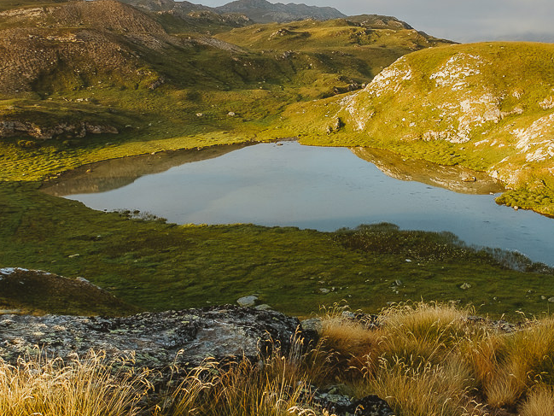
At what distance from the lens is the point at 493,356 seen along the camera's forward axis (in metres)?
7.16

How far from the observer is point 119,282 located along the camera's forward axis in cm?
3251

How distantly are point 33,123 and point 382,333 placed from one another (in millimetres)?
91729

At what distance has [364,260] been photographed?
116 feet

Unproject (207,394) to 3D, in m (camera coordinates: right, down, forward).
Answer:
(-0.70, 2.25, 5.57)

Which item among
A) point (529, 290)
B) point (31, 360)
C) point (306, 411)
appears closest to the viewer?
point (306, 411)

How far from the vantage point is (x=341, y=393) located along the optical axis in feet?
20.6

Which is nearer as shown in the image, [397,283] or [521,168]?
[397,283]

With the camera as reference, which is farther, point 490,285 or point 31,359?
point 490,285

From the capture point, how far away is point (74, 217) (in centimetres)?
5203

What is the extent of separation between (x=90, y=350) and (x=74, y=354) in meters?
0.26

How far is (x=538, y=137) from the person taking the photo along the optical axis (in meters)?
56.3

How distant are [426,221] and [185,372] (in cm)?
4252

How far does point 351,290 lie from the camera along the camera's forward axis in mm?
28721

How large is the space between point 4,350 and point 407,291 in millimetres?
24520

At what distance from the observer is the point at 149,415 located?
510cm

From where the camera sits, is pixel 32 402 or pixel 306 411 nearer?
pixel 306 411

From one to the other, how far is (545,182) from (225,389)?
56430 millimetres

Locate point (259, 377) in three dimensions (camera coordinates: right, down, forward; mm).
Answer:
(-109, 2317, 6121)

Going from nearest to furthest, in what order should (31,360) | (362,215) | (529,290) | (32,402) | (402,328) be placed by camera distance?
(32,402) < (31,360) < (402,328) < (529,290) < (362,215)

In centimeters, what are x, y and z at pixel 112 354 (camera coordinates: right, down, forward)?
(-194, 193, 645)

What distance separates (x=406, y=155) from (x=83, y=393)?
7403cm

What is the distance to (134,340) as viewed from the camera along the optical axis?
23.8 feet
